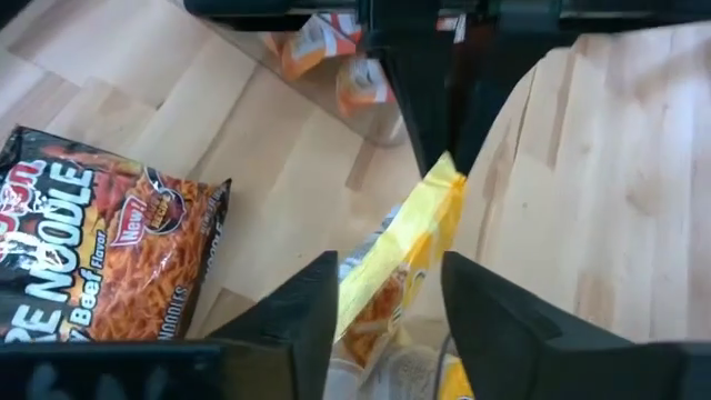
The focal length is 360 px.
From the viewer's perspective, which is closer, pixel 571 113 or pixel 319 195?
pixel 319 195

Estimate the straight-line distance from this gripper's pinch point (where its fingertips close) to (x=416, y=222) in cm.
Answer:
2.8

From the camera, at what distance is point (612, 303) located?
1.036 ft

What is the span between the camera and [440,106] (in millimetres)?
140

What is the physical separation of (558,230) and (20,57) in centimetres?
40.9

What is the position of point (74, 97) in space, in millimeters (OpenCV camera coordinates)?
(-174, -66, 219)

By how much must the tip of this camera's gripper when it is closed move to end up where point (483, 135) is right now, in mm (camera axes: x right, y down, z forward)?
(40, -47, 36)

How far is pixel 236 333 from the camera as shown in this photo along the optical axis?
2.36 inches

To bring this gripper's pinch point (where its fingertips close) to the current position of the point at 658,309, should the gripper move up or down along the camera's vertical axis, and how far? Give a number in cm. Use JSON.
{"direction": "down", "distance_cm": 7.9}

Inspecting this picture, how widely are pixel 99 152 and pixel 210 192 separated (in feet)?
0.195

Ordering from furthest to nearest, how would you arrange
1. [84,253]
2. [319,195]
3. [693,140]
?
1. [693,140]
2. [319,195]
3. [84,253]

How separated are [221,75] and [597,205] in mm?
348

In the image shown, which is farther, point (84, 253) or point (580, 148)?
point (580, 148)

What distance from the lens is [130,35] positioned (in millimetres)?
239

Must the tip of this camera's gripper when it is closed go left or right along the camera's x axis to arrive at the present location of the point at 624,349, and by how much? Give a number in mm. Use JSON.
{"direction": "right", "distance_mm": 21}

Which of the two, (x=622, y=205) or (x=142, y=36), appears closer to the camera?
(x=142, y=36)

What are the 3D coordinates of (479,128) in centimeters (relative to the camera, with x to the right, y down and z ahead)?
(4.8, -3.0, 14.4)

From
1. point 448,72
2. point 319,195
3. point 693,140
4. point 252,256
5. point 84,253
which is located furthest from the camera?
point 693,140

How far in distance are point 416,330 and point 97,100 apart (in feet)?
0.838

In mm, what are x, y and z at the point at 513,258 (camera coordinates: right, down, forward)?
(127, 45, 293)

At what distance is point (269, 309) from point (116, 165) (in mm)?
167

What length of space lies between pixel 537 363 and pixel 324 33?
23.0cm

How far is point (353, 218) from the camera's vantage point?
0.844 ft

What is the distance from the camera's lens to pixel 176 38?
0.249 metres

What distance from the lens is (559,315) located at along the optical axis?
6.7 centimetres

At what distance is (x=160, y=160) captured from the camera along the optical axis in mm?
225

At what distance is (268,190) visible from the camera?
0.796ft
